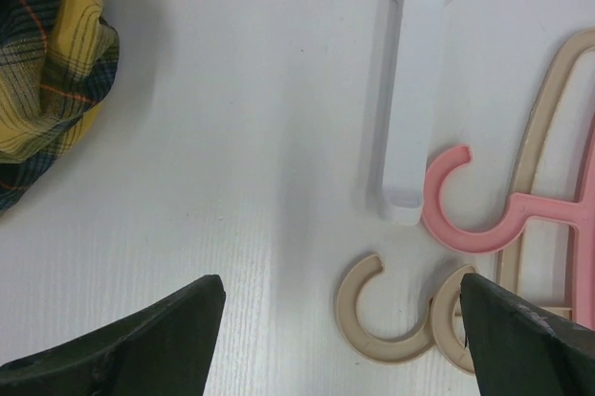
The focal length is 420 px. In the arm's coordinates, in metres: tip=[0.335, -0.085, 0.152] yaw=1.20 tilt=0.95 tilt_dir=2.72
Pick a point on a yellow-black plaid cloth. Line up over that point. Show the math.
Yellow-black plaid cloth: at (25, 52)
Spot straight below the gripper: (327, 271)
Error right in the image ≈ -0.145 m
Error up in the image ≈ 0.107 m
Image right, in the arm's axes = (cos(yaw), sin(yaw)) = (cos(1.20), sin(1.20)) = (0.362, 0.932)
Image up, in the arm's axes = (-sin(yaw), cos(yaw)) = (-0.932, 0.362)
Move = error right × image right + error up × image up = -0.145 × (0.362, 0.932) + 0.107 × (-0.932, 0.362) = (-0.152, -0.096) m
Target = tip + move = (0.335, -0.085) + (-0.152, -0.096) = (0.183, -0.181) m
Distance to move = √((-0.152)² + (-0.096)²) = 0.180 m
Already lined up (within 0.02 m)? 0.180 ≥ 0.02, so no
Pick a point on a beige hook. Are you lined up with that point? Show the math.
Beige hook: at (397, 351)
Spot straight below the gripper: (327, 271)
Error right in the image ≈ 0.048 m
Error up in the image ≈ -0.057 m
Image right, in the arm's axes = (cos(yaw), sin(yaw)) = (cos(1.20), sin(1.20)) = (0.362, 0.932)
Image up, in the arm's axes = (-sin(yaw), cos(yaw)) = (-0.932, 0.362)
Move = error right × image right + error up × image up = 0.048 × (0.362, 0.932) + (-0.057) × (-0.932, 0.362) = (0.071, 0.024) m
Target = tip + move = (0.335, -0.085) + (0.071, 0.024) = (0.406, -0.061) m
Distance to move = √(0.071² + 0.024²) = 0.075 m
Lined up (within 0.02 m)? 0.075 ≥ 0.02, so no
